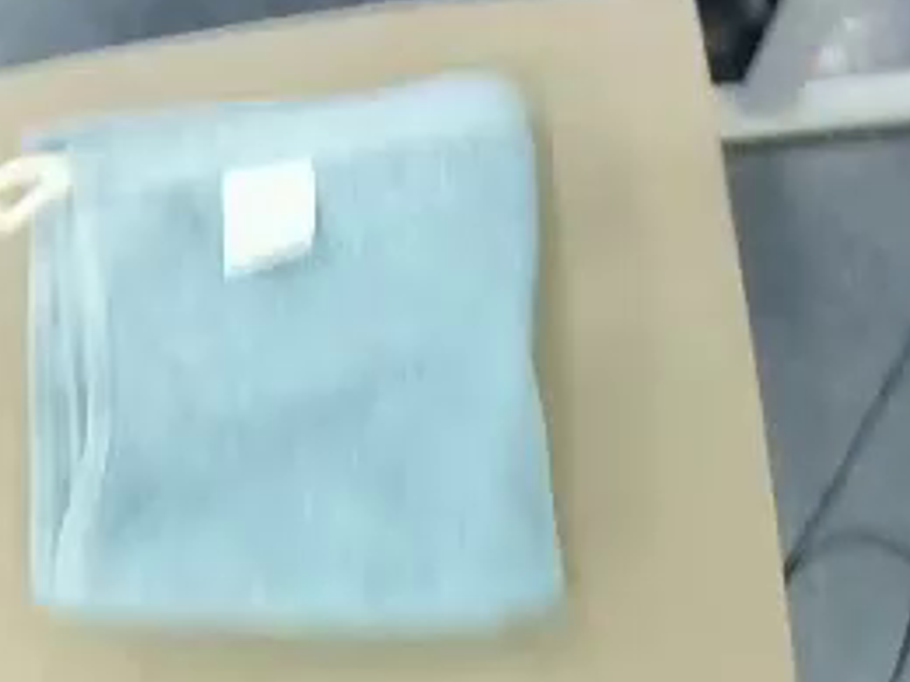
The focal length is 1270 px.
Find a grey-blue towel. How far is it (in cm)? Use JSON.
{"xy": [295, 351], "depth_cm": 40.1}
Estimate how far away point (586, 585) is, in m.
0.41
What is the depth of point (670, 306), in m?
0.41
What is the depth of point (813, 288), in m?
1.30
